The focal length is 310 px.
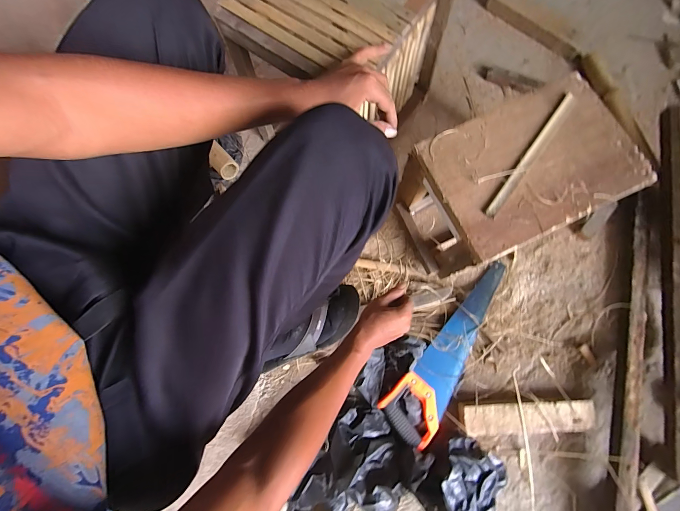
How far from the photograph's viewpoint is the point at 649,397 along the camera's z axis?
2.123 feet

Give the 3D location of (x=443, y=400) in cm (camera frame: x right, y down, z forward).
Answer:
(21.3, 29.8, 63.0)

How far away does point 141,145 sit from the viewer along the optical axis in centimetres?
29.2

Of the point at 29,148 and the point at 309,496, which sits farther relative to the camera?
the point at 309,496

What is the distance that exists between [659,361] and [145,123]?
38.52 inches

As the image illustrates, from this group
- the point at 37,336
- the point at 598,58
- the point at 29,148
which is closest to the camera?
the point at 29,148

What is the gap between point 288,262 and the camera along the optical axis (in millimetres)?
281

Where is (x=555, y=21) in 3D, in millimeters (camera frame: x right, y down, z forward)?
(551, -597, 782)

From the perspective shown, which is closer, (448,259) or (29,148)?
(29,148)

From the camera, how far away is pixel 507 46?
813 mm

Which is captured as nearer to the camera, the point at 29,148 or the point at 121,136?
the point at 29,148

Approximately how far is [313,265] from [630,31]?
1142 mm

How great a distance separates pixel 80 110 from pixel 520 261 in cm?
75.9

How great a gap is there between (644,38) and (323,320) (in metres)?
1.121

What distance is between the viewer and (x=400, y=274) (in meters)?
0.697

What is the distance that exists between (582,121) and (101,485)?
767 mm

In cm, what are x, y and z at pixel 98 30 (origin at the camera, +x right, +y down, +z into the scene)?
(-25.9, -24.2, 32.8)

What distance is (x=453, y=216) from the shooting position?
19.25 inches

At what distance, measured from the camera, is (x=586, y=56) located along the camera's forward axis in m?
0.775

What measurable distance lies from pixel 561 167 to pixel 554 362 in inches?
16.20

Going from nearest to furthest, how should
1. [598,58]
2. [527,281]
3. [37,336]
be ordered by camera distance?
[37,336] < [527,281] < [598,58]

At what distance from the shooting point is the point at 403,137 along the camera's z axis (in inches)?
29.30

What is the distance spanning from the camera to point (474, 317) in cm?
65.4
